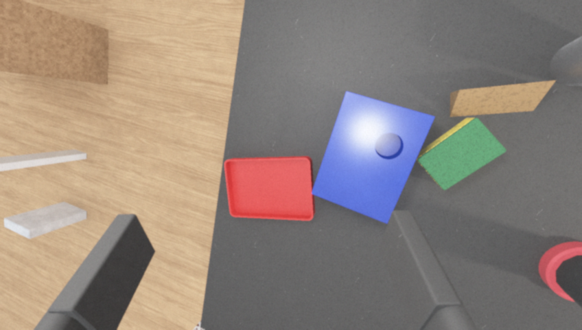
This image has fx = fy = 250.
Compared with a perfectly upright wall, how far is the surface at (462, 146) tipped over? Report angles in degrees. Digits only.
90
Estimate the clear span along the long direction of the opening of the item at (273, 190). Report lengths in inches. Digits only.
6.9
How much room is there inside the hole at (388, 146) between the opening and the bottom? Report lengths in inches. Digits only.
1.5
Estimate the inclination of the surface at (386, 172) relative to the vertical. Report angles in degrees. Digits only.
90
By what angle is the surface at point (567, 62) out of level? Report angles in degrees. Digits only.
83
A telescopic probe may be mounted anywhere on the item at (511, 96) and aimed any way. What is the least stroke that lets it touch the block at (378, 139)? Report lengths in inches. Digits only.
1.3
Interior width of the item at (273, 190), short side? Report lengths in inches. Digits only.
4.6
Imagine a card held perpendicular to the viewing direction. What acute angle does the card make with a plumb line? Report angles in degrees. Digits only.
70
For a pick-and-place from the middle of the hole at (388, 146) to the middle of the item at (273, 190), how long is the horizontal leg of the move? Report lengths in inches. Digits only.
9.3
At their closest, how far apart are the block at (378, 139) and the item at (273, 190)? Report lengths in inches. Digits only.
0.3
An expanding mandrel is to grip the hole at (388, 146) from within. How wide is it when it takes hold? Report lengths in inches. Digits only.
1.6
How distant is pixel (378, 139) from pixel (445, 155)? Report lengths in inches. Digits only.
3.9
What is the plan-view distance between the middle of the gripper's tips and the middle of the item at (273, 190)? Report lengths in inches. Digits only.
6.7
